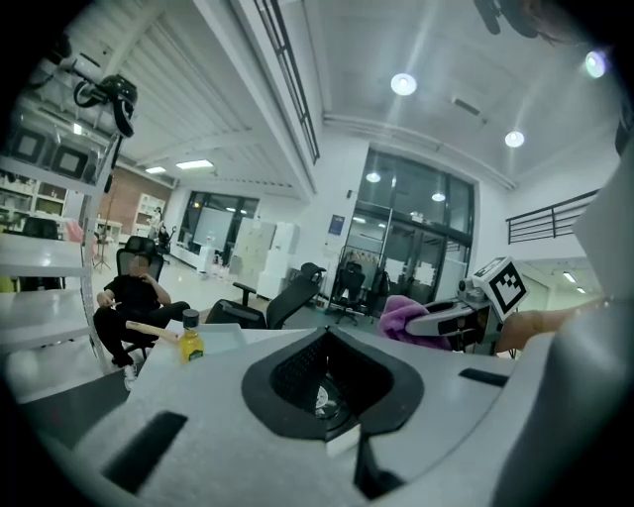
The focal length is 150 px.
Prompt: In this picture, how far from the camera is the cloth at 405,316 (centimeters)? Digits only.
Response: 19.8

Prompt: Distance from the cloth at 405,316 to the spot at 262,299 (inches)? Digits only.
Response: 130.1

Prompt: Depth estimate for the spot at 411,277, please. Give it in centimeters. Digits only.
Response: 337.3

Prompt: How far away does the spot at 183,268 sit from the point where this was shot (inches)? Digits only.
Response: 131.9

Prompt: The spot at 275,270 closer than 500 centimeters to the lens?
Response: Yes.

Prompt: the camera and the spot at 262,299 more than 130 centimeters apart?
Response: Yes.

